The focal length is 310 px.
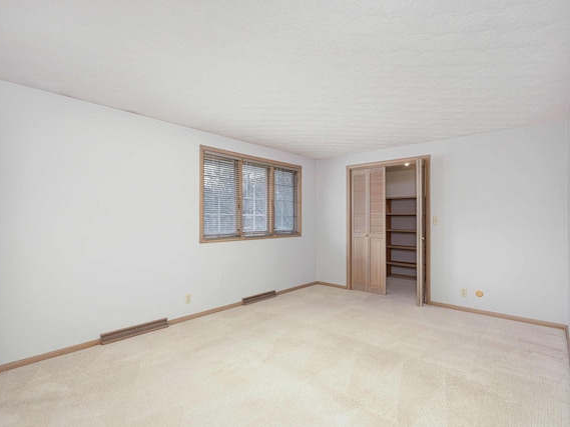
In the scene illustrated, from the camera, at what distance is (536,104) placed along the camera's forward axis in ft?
9.71

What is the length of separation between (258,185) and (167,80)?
8.18 feet

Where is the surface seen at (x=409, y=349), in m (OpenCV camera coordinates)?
(1.20, 1.32, 2.95)

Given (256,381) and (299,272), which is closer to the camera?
(256,381)

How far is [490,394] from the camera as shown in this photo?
217cm

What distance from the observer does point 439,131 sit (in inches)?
155

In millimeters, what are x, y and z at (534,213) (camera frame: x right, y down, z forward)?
(3023, 0, 3633)

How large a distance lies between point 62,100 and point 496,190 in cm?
496

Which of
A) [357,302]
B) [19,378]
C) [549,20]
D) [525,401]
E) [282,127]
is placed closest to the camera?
[549,20]

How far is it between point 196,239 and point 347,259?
8.82 feet

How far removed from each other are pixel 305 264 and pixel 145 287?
2853 mm

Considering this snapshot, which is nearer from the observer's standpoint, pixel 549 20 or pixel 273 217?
pixel 549 20

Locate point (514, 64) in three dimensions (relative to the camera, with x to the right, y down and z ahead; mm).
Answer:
(1672, -1087, 2190)

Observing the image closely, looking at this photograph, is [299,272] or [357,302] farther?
[299,272]

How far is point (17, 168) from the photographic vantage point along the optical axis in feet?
9.04

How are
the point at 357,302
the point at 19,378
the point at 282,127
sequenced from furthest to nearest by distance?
the point at 357,302 → the point at 282,127 → the point at 19,378

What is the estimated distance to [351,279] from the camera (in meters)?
5.43

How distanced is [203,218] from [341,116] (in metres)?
2.16

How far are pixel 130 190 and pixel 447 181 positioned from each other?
4.10 m

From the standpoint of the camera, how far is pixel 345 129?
12.6 ft

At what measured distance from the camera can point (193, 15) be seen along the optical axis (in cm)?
176

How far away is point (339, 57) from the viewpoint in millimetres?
2158

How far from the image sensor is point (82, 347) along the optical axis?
3.08 m
